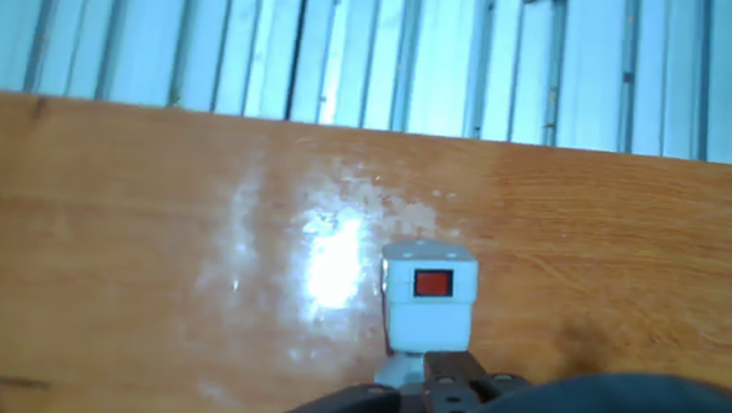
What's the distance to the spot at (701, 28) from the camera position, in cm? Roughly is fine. Roughly 43 cm from the viewpoint.
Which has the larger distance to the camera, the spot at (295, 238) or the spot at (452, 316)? I think the spot at (295, 238).
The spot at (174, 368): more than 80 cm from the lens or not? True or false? false
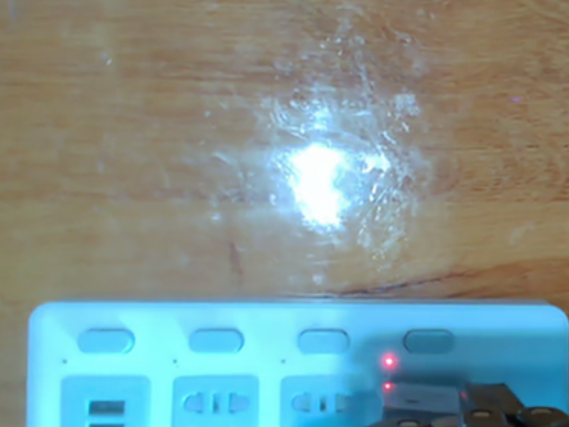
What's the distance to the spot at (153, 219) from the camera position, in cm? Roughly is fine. Roughly 31 cm from the viewpoint.
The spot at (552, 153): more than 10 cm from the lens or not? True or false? true
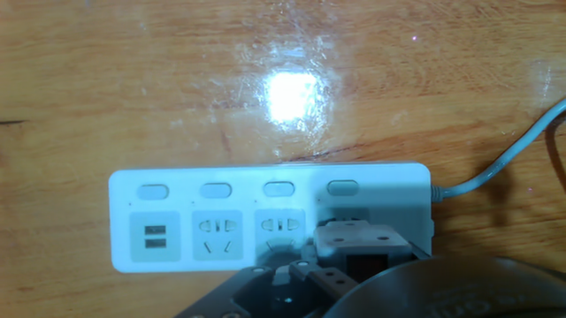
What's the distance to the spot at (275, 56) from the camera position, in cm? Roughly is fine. Roughly 29 cm from the viewpoint.
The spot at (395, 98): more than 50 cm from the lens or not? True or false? false
